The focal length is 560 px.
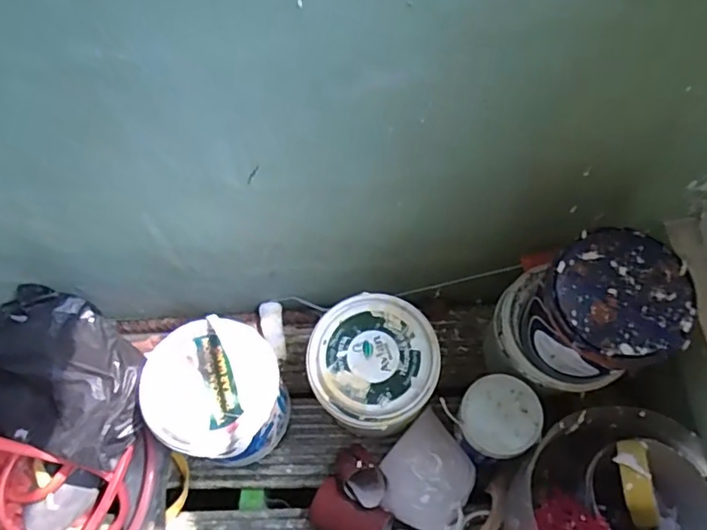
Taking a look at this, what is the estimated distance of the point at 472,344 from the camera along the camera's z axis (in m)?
0.967

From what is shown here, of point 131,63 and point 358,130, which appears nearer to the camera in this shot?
point 131,63

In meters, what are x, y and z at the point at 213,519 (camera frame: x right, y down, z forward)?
(-0.216, 0.390, 0.866)

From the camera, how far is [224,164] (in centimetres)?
66.2

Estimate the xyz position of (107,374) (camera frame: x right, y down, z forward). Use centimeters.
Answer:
(-33.7, 15.0, 77.4)

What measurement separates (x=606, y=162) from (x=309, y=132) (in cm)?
35.5

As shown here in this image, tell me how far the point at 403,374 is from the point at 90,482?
0.522 m

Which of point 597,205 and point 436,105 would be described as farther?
point 597,205

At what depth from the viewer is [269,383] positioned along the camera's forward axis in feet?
2.525

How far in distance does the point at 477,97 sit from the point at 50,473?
812 mm

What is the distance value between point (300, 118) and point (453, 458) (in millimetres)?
517

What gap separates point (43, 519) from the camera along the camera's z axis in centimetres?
84.7

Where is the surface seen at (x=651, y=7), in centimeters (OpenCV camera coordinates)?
(26.2, -22.6, 49.5)

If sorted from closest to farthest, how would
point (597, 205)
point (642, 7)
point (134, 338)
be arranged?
point (642, 7)
point (597, 205)
point (134, 338)

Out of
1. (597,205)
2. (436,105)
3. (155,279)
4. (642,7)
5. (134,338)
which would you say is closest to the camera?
(642,7)

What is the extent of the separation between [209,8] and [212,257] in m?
0.410

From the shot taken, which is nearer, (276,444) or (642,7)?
(642,7)

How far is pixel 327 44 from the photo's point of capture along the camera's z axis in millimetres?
520

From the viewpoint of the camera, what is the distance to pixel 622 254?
2.047 feet

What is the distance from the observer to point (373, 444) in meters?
0.919

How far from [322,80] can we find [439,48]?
4.64 inches

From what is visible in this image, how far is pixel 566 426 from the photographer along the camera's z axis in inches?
28.77

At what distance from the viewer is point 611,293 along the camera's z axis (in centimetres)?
61.1
